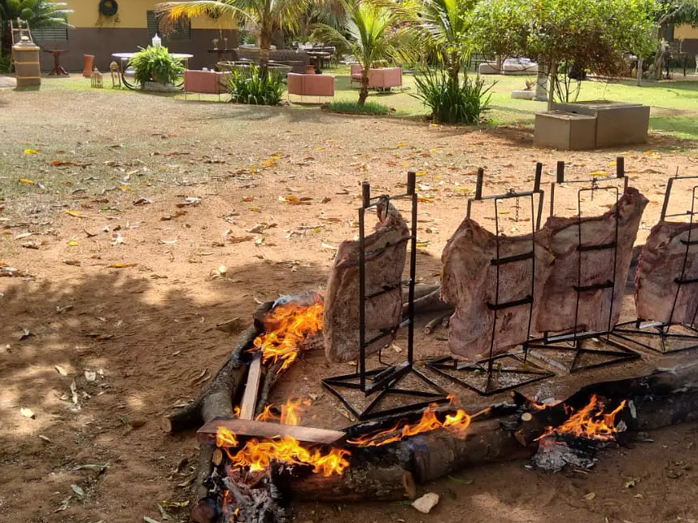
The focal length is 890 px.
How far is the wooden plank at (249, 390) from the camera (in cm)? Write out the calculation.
Edge pixels: (256, 352), (244, 419)
Actual size ≈ 37.3 cm
Size in the image = √((256 - 244)² + (419 - 352)²) = 68 px
Distance = focal length · actual size / size in the image = 890 · 37.3 / 68 = 488.2 cm
